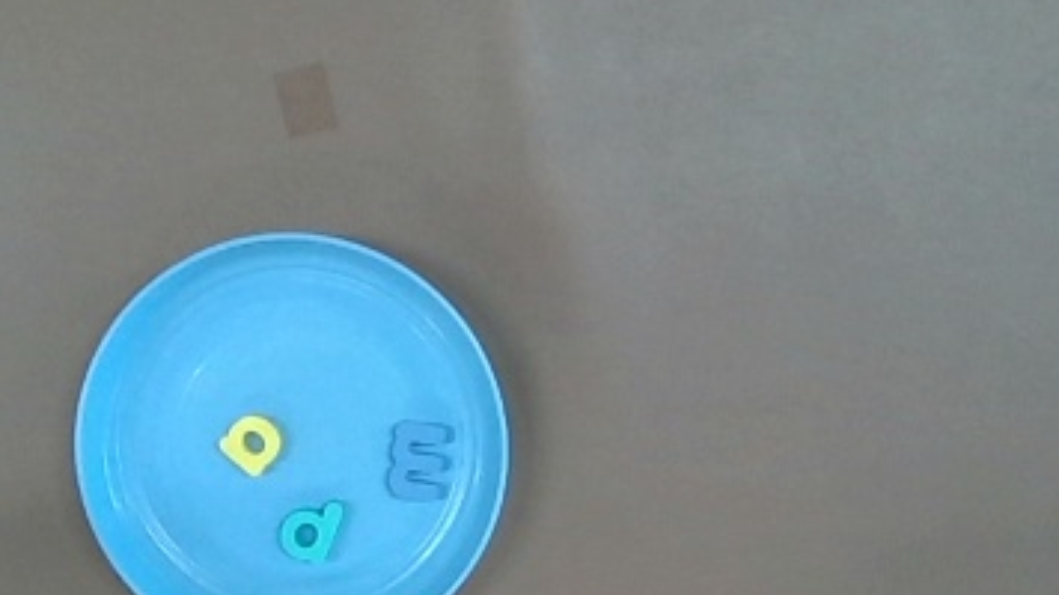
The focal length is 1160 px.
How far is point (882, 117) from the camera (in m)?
0.52
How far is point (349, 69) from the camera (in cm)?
52.1
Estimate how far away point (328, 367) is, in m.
0.54
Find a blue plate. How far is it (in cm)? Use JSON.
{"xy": [293, 423], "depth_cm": 54.4}
